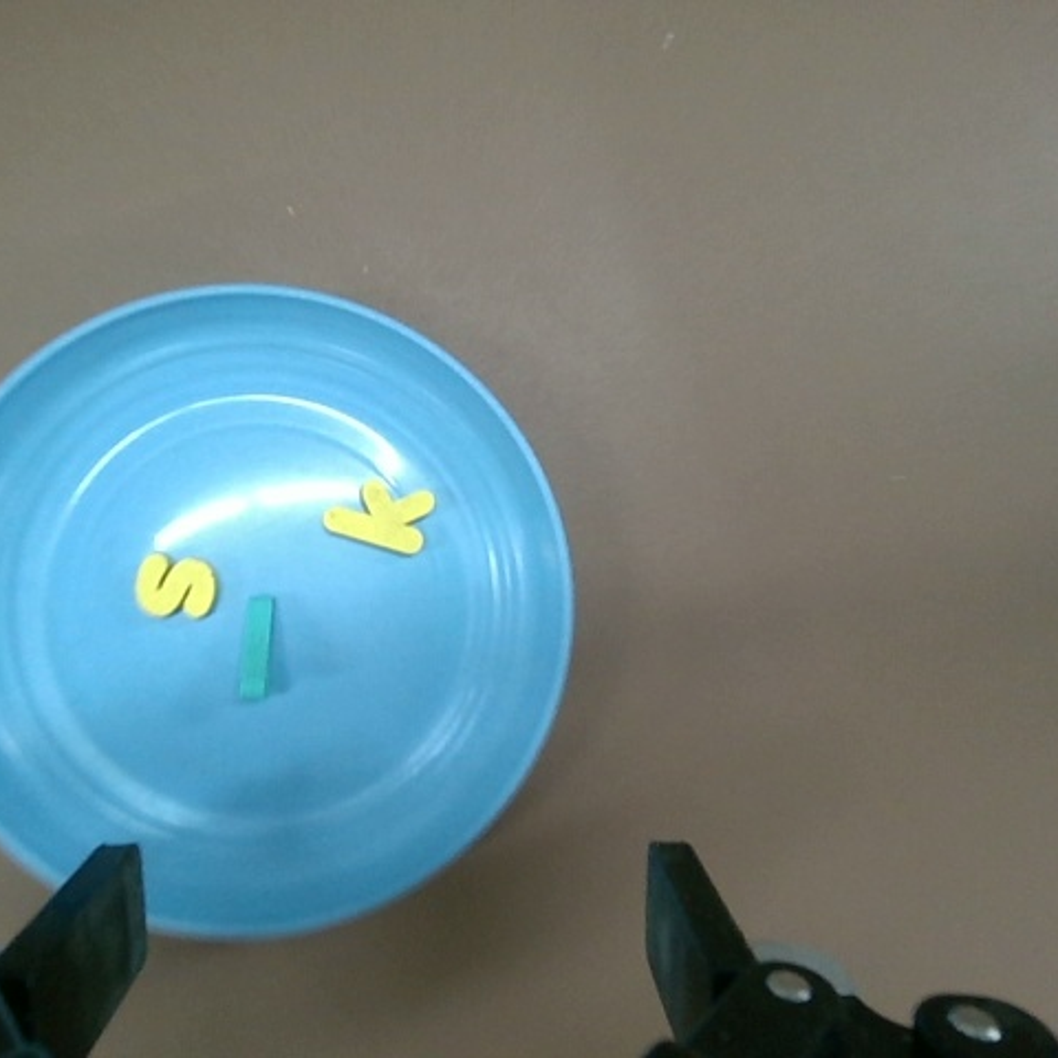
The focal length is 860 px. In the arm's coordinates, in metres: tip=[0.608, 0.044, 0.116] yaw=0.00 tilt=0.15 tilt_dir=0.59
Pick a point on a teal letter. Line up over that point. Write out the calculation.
Teal letter: at (256, 649)
Where the gripper would land: (378, 728)
Error right in the picture ~ -0.038 m
Error up in the picture ~ 0.028 m
Picture right, in the arm's axes = (cos(yaw), sin(yaw)) = (cos(0.00), sin(0.00)) = (1.000, 0.000)
Picture up, in the arm's axes = (-sin(yaw), cos(yaw)) = (0.000, 1.000)
Move = error right * picture right + error up * picture up = -0.038 * (1.000, 0.000) + 0.028 * (0.000, 1.000) = (-0.038, 0.028) m
Goal = tip + move = (0.608, 0.044) + (-0.038, 0.028) = (0.570, 0.072) m
Length of the move = sqrt((-0.038)**2 + 0.028**2) = 0.047 m
Already lined up (within 0.02 m)? 0.047 >= 0.02, so no
